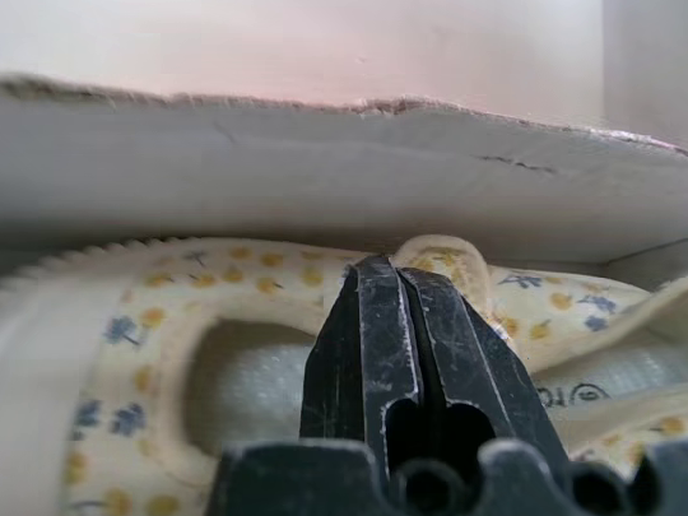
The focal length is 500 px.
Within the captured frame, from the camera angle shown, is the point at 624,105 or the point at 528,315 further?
the point at 624,105

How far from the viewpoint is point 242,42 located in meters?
0.146

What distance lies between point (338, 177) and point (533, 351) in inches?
2.50

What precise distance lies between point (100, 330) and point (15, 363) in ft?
0.043

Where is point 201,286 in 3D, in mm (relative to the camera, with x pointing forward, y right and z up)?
(98, -27, -5)

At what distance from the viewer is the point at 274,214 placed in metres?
0.102

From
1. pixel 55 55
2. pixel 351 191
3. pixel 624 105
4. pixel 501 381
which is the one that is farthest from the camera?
pixel 624 105

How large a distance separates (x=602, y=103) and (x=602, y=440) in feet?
0.497

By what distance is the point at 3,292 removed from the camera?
91 millimetres

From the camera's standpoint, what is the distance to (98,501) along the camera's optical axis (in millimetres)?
79

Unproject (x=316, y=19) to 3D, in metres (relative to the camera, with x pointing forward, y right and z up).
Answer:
(0.157, -0.008, 0.074)

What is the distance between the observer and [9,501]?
77mm

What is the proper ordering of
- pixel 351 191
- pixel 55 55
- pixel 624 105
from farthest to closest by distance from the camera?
1. pixel 624 105
2. pixel 55 55
3. pixel 351 191

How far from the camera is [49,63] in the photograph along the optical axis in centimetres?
12.5

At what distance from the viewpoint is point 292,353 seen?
0.332 ft

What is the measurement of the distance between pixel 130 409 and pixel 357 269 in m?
0.046

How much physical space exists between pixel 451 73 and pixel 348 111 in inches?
4.76

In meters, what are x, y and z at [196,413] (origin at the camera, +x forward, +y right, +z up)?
(0.092, -0.027, -0.028)

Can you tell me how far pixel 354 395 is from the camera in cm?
6.2

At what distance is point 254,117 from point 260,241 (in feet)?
0.157

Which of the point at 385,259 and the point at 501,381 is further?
the point at 385,259

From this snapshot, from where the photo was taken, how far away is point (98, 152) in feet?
0.248
